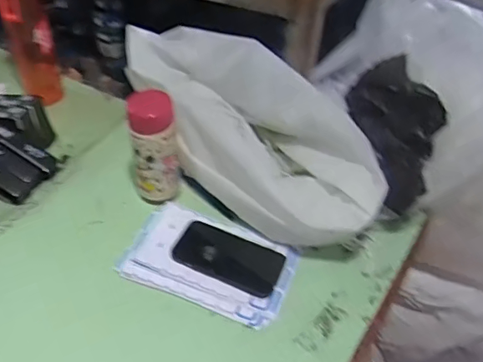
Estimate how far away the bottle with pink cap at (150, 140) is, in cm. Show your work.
Endpoints: (146, 89), (159, 205)
True size ~ 16.5 cm
Size in pixels = sqrt((159 - 146)**2 + (205 - 89)**2) = 117 px
Focal length ~ 490 px
Depth = focal length * true size / size in pixels = 490 * 16.5 / 117 = 69.1 cm
